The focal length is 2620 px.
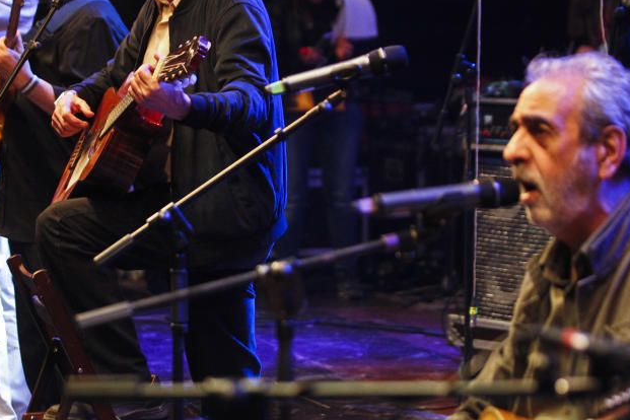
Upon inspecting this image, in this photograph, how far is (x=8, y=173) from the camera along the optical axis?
358 inches

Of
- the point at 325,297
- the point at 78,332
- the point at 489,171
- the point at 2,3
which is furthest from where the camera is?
the point at 325,297

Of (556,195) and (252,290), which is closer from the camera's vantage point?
(556,195)

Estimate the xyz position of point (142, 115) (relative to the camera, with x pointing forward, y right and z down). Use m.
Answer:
(7.20, -0.47, -0.26)

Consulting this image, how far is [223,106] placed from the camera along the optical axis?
674cm

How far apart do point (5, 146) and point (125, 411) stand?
6.04 ft

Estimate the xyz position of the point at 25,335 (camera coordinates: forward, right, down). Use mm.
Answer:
(9260, -1022, 443)

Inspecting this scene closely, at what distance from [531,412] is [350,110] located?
1118 cm

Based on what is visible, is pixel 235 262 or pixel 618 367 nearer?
pixel 618 367

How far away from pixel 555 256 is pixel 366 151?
12511mm

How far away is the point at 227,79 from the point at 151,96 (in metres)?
0.68

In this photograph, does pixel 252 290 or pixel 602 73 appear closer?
pixel 602 73

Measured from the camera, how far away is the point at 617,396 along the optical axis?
4.58 meters

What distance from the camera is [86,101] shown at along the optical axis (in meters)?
8.13

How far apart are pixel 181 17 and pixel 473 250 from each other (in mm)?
4651

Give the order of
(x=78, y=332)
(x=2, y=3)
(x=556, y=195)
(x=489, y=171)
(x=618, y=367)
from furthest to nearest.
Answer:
(x=489, y=171), (x=2, y=3), (x=78, y=332), (x=556, y=195), (x=618, y=367)

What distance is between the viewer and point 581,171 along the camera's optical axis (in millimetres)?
5475

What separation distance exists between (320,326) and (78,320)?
10213 mm

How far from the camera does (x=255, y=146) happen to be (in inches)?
287

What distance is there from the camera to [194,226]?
7121 millimetres

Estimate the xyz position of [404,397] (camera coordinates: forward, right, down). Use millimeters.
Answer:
(4040, 137, 288)

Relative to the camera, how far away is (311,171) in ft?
59.6

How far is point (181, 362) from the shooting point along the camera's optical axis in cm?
640
